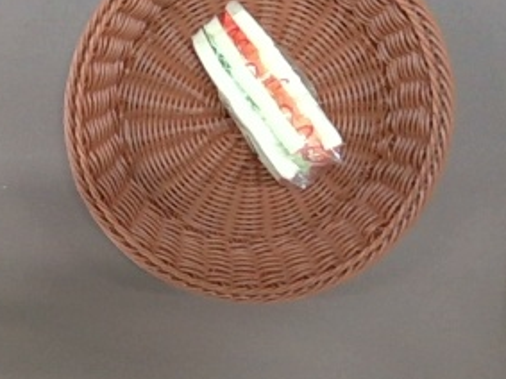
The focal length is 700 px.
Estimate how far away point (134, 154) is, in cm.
58.3
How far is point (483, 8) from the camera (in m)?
0.550
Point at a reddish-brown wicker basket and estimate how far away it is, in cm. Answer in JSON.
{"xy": [172, 183], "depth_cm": 58.6}
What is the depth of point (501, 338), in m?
0.615
